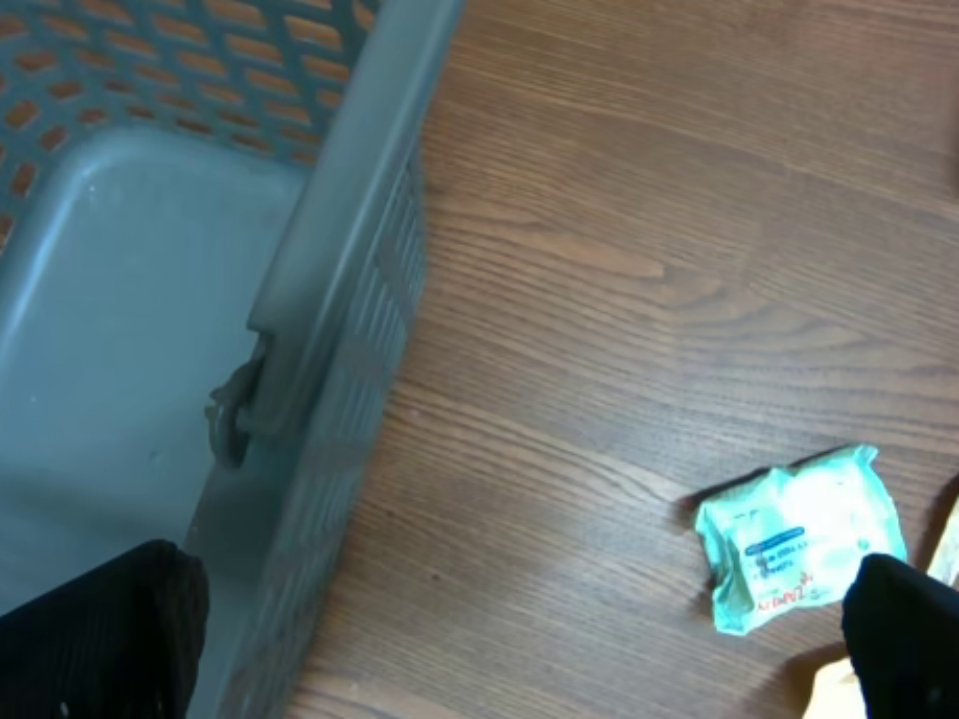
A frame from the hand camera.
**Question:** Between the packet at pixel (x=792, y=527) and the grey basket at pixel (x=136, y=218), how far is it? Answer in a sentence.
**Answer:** As the crow flies, the grey basket at pixel (x=136, y=218) to the packet at pixel (x=792, y=527) is 16.3 in.

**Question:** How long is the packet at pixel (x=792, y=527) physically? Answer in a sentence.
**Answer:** End to end, the packet at pixel (x=792, y=527) spans about 4.2 in.

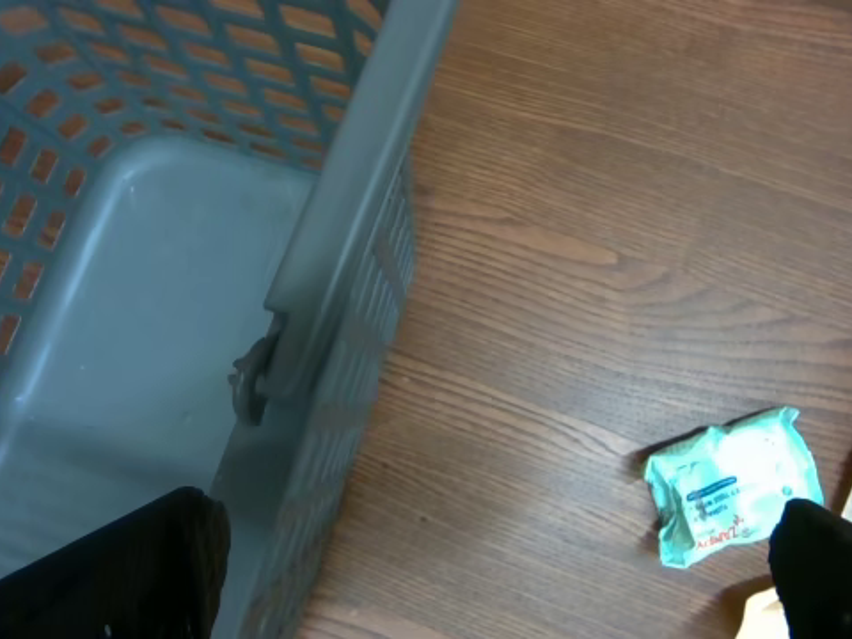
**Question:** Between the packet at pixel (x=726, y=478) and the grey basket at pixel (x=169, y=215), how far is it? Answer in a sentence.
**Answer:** As the crow flies, the grey basket at pixel (x=169, y=215) to the packet at pixel (x=726, y=478) is 16.3 in.

